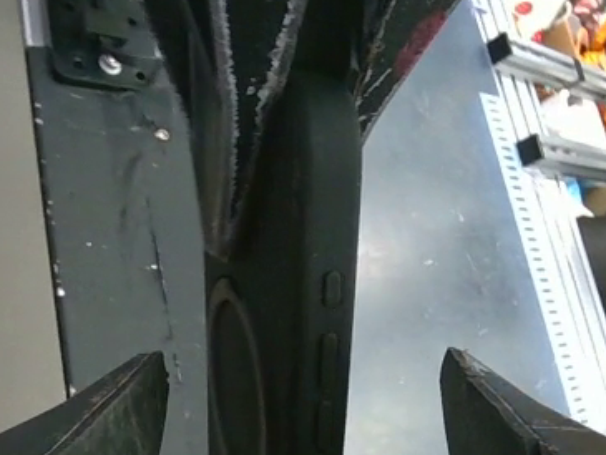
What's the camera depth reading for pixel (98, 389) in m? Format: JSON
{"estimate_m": 0.114}
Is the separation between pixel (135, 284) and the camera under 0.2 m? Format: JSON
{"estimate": false}
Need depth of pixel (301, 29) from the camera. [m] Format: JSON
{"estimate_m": 0.110}
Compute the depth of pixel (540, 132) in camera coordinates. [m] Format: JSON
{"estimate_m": 0.788}
